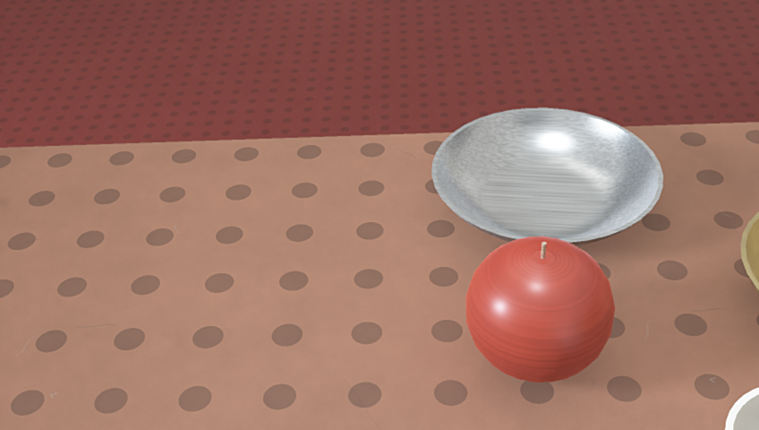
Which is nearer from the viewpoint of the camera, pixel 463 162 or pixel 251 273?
pixel 251 273

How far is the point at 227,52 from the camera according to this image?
88.07 inches

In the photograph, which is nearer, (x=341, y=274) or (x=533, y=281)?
(x=533, y=281)

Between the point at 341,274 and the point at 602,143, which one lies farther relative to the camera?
the point at 602,143

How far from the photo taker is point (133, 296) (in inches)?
24.66

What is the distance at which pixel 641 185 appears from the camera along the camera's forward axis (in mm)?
663

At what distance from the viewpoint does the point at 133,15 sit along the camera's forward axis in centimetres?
241.1

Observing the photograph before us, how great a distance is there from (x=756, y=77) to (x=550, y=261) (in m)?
1.708

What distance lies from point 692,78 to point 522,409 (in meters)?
1.670

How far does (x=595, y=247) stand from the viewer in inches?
25.26

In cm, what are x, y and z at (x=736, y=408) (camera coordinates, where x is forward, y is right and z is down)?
(42.6, 15.9, 8.6)

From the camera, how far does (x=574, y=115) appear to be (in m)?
0.717

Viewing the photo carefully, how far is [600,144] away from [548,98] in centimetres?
133.3

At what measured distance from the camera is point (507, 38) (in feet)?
7.291

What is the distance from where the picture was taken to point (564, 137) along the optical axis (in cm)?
71.8

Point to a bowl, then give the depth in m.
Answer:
(547, 176), 0.700 m

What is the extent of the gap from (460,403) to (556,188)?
20.9 cm

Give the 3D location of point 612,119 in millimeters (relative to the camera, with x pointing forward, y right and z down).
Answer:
(1938, 474, -194)
